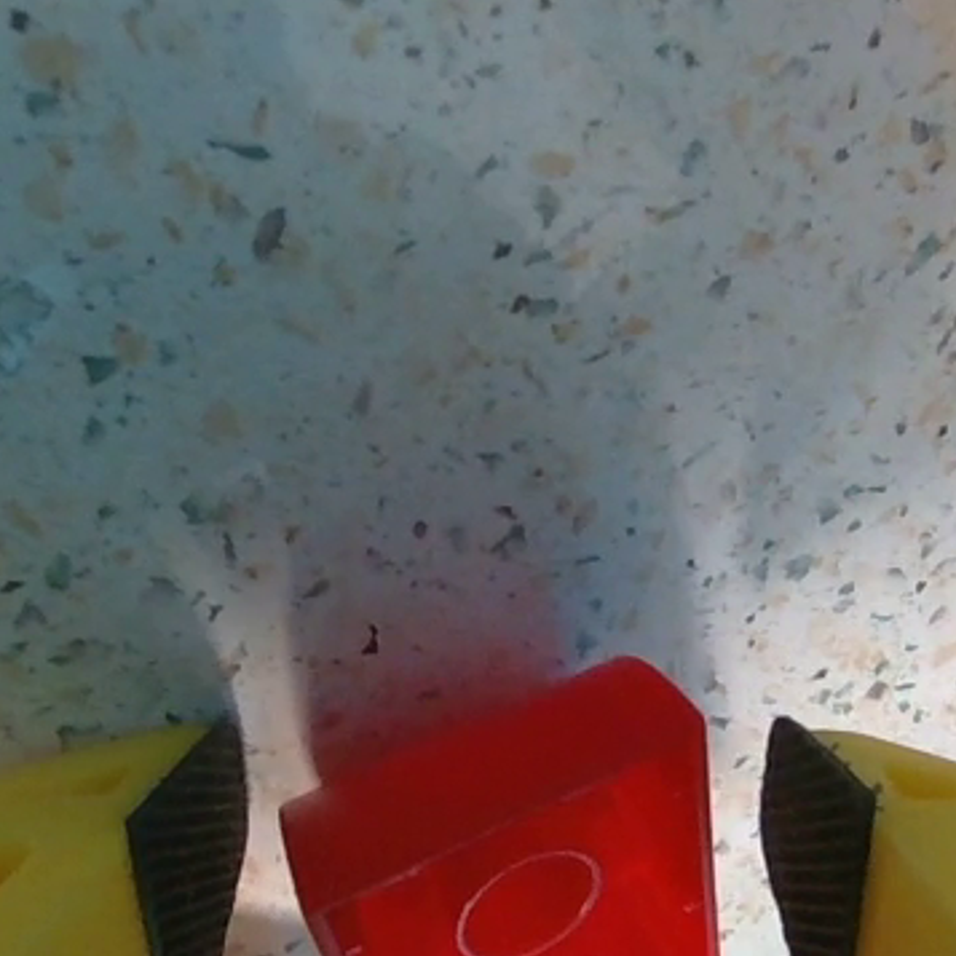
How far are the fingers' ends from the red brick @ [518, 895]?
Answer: 0.010 meters
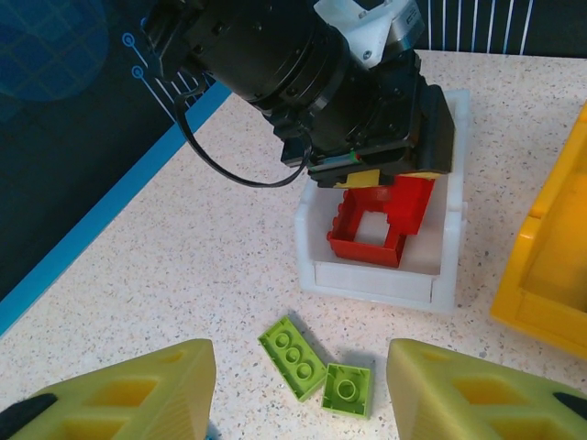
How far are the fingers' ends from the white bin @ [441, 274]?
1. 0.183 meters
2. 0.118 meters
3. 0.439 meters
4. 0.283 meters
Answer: 1. 0.183 meters
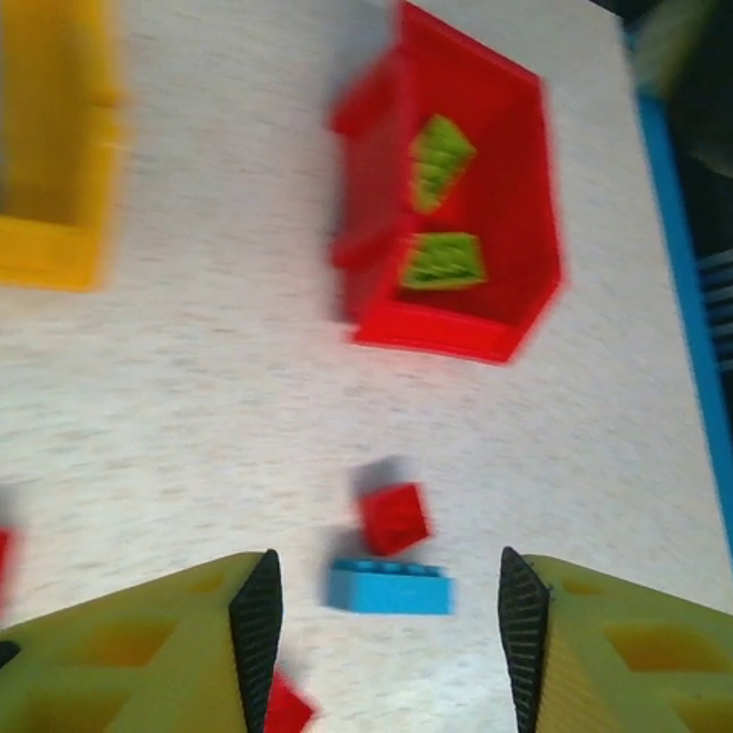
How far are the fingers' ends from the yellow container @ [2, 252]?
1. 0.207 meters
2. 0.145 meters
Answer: 1. 0.207 meters
